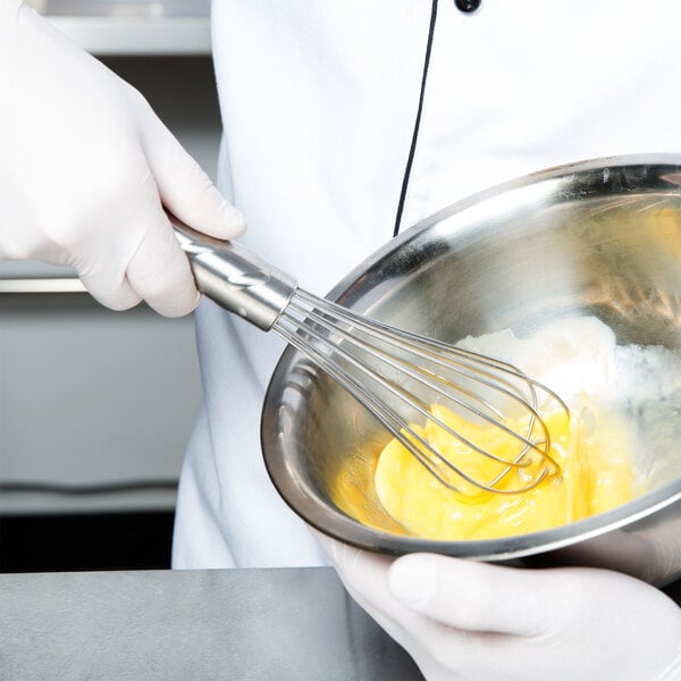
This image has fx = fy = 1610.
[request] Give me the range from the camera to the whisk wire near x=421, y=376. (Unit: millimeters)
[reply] ~820mm.
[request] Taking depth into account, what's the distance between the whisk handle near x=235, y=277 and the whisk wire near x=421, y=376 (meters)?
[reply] ~0.113m.
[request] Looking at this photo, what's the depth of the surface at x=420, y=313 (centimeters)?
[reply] ~85.5cm.
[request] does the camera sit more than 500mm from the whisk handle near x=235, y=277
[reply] Yep.
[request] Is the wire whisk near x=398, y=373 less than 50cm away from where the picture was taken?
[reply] Nope.
